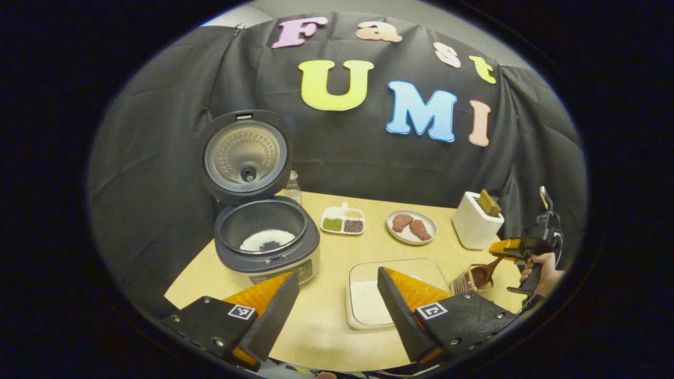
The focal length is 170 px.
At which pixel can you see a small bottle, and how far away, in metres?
(293, 187), 0.578 metres

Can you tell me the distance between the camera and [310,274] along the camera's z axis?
34.8 cm

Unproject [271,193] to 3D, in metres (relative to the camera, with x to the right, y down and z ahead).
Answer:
(-0.193, -0.001, 0.467)

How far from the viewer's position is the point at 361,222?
2.079ft

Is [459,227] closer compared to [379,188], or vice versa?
[459,227]

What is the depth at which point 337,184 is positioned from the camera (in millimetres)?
856

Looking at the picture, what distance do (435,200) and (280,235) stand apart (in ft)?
2.768

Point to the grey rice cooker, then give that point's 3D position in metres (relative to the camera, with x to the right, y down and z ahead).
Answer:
(310, 249), at (-0.053, 0.124, 0.311)

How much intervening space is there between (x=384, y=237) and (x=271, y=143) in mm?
501

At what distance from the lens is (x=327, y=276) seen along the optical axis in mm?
403

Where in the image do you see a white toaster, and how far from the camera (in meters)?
(474, 228), 0.456 meters

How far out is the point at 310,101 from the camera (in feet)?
2.150

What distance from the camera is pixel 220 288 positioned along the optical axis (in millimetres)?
291

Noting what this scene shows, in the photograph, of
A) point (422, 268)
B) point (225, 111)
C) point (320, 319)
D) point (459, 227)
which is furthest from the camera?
point (225, 111)

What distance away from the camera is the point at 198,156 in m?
0.276

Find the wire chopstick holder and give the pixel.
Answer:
(464, 283)

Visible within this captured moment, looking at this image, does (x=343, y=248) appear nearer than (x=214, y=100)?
Yes

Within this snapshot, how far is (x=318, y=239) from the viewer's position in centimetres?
33.9

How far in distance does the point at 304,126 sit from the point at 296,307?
2.560 feet

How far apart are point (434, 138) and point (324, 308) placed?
2.928 feet

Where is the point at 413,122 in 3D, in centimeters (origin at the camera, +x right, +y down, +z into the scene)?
(35.9, -38.2, 67.1)
